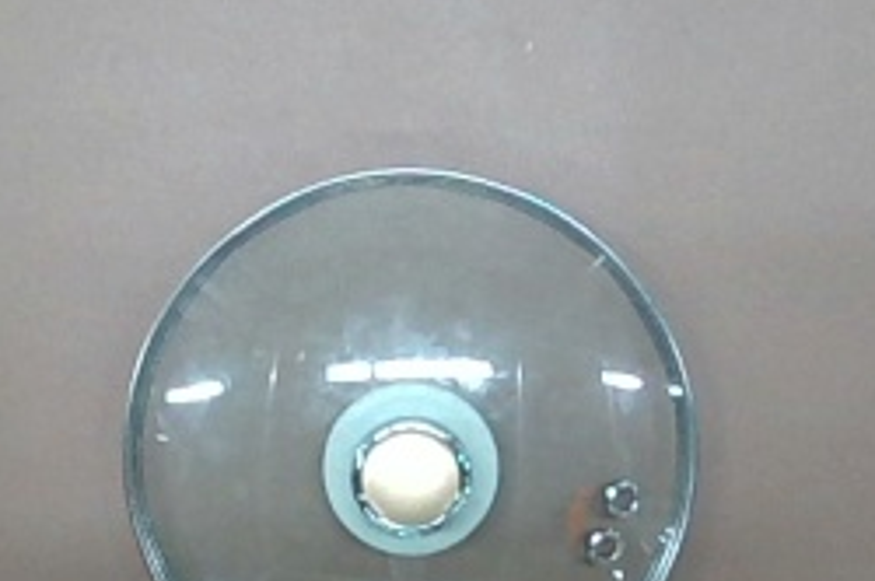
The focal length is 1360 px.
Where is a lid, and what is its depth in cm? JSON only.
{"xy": [411, 456], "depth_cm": 51.4}
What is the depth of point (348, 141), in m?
0.554
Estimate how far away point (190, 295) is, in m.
0.565
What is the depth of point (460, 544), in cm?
57.5
